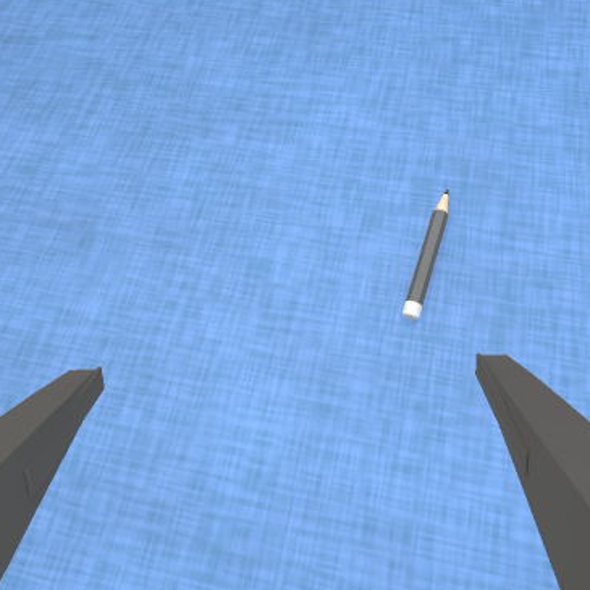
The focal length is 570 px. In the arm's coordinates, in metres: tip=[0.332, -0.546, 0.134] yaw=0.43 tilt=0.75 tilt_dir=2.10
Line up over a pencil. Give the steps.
Pencil: pixel (425, 261)
Spot straight below the gripper: (352, 446)
Gap right in the picture ≈ 0.051 m
Gap up in the picture ≈ 0.103 m
Picture right, in the arm's axes = (cos(yaw), sin(yaw)) = (cos(0.43), sin(0.43)) = (0.909, 0.417)
Picture up, in the arm's axes = (-sin(yaw), cos(yaw)) = (-0.417, 0.909)
Move = gap right × picture right + gap up × picture up = 0.051 × (0.909, 0.417) + 0.103 × (-0.417, 0.909) = (0.003, 0.115) m
New position = tip + move = (0.332, -0.546) + (0.003, 0.115) = (0.335, -0.431) m
Distance to move = √(0.003² + 0.115²) = 0.115 m
Lined up before moving (within 0.02 m)? 0.115 ≥ 0.02, so no
